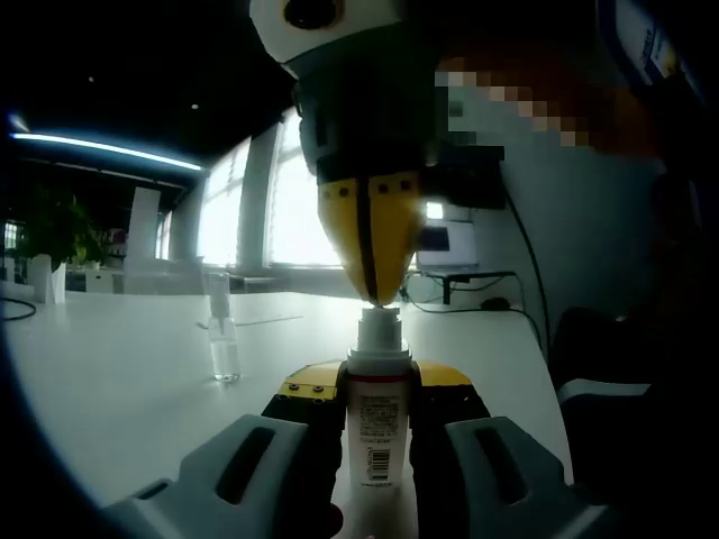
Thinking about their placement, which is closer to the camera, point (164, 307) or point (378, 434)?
point (378, 434)

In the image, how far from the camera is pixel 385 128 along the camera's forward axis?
0.08 meters

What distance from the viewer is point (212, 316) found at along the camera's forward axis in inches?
8.74

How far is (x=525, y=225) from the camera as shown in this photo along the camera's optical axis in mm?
874

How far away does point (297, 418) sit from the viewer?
6.3 cm

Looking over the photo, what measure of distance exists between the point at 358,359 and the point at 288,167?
2.43 metres

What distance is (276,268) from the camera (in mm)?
2179

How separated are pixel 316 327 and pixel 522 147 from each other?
3.921ft

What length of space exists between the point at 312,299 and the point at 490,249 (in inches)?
33.64

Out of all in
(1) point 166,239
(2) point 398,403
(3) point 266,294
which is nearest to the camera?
(2) point 398,403

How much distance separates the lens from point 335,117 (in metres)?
0.09

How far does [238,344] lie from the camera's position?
357 mm

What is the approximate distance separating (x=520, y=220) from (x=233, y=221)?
2.98 m

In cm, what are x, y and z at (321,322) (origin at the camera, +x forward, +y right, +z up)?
(57.4, -8.7, -15.2)

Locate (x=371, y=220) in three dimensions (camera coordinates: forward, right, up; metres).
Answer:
(0.095, 0.006, 0.016)

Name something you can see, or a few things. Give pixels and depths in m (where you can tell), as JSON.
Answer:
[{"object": "white table", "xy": [123, 371]}, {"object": "clear cover", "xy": [223, 326]}, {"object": "upright pump bottle", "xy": [378, 420], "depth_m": 0.086}]

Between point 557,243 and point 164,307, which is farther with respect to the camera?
point 557,243

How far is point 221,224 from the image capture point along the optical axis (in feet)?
9.52
